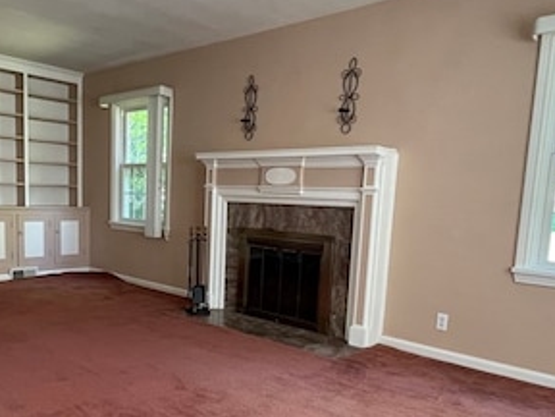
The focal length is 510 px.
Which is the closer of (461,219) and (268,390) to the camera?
(268,390)

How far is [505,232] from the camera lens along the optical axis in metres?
3.66

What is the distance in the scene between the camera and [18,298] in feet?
16.2

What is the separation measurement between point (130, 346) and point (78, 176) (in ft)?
12.5

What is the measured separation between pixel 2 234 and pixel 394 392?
4978 mm

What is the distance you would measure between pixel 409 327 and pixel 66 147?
517 centimetres

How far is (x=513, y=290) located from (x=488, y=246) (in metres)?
0.34

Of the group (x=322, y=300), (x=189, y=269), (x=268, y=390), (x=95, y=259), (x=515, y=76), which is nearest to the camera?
(x=268, y=390)

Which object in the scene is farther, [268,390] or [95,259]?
[95,259]

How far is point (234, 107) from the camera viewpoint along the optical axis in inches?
204

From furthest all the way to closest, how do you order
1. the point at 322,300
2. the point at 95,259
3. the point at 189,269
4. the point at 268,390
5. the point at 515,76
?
the point at 95,259, the point at 189,269, the point at 322,300, the point at 515,76, the point at 268,390

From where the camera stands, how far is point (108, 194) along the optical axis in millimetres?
6466

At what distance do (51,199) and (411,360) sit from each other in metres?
5.21

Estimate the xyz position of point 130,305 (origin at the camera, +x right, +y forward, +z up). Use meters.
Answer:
(-1.51, 4.93, -1.00)

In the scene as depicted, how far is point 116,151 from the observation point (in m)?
6.35

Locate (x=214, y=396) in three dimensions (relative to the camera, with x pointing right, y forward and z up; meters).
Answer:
(-0.37, 2.83, -1.10)

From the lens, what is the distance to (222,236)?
16.5 feet

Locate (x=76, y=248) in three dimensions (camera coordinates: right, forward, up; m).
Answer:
(-2.78, 6.66, -0.56)

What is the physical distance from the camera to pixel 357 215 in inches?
161

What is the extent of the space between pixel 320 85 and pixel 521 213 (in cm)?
190

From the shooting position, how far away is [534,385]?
11.3ft

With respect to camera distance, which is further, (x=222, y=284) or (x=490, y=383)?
(x=222, y=284)

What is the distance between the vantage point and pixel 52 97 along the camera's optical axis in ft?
21.7
